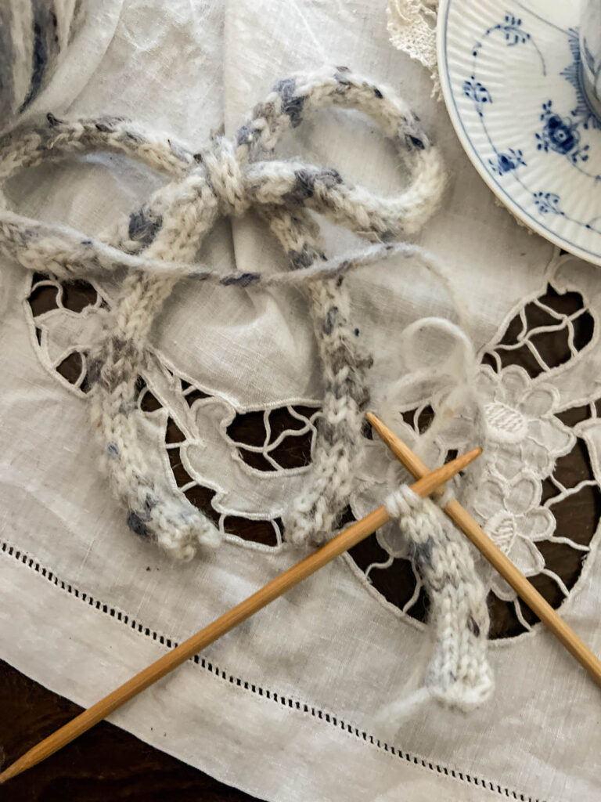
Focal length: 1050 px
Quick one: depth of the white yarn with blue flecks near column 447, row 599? 0.360 m
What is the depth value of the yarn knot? 0.367 m
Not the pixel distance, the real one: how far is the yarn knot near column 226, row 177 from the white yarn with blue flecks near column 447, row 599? 0.165 m
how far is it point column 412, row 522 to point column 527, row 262 0.107 m
